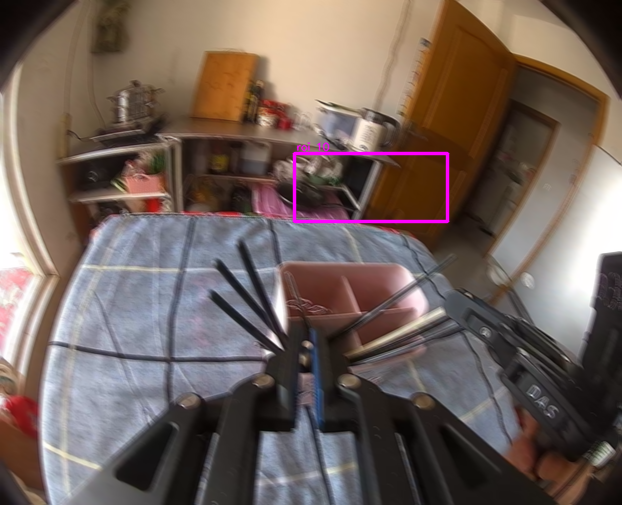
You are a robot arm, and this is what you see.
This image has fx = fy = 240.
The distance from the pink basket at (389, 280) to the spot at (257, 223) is 31 cm.
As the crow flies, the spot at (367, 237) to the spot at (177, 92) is 140 cm.
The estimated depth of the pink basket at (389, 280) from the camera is 26 cm.
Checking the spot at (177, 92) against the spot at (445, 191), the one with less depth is the spot at (177, 92).
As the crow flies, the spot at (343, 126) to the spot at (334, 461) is 142 cm.
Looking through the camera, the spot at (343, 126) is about 116 cm away.
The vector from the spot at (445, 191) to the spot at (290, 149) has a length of 114 cm.
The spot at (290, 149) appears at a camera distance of 140 cm.
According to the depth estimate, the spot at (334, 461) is 21 cm from the camera.
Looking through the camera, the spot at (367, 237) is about 53 cm away.
